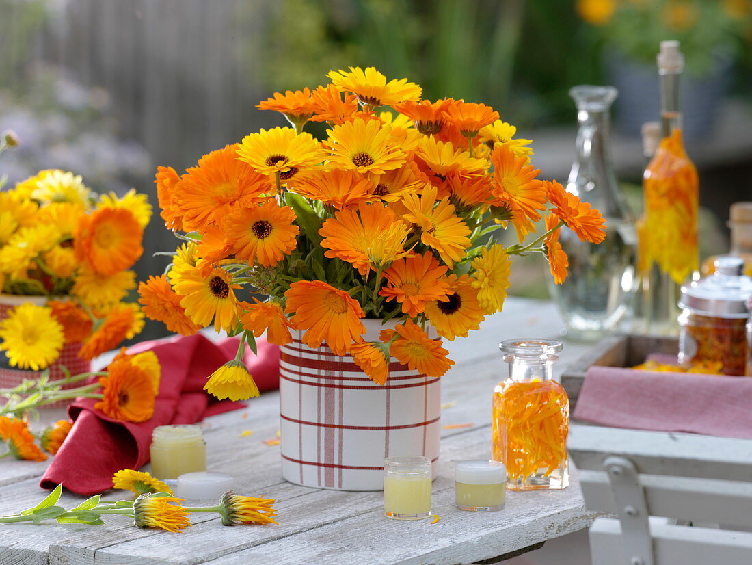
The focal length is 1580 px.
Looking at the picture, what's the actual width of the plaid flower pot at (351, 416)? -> 0.13 meters
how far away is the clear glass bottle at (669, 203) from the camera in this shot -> 1.69 meters
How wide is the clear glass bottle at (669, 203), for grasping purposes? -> 0.05 meters
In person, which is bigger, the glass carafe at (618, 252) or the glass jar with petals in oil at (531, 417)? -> The glass carafe
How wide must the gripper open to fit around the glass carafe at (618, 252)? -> 0.08 meters
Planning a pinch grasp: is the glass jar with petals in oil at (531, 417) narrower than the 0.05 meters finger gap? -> No
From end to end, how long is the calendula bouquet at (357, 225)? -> 0.32 meters
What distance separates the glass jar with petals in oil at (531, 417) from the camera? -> 1.23 meters
